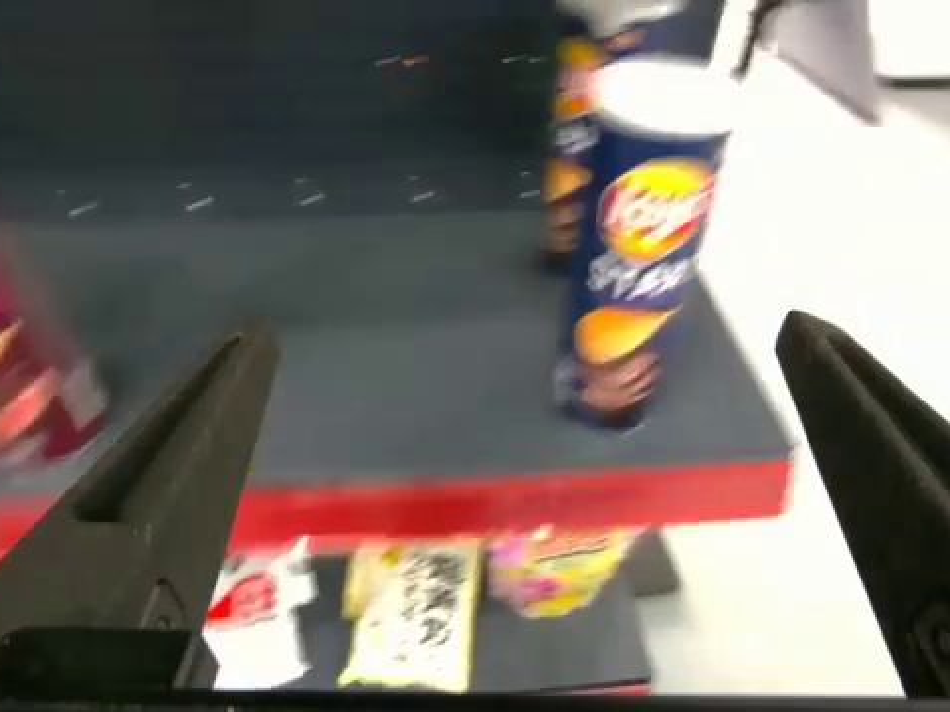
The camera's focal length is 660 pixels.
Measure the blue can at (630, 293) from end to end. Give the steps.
True span ~ 20.7 cm
Endpoints: (609, 426), (670, 59)
Span in pixels = sqrt((670 - 609)**2 + (426 - 59)**2) = 372 px
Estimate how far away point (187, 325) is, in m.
0.48
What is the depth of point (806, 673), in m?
1.31
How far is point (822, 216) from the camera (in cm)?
245.3
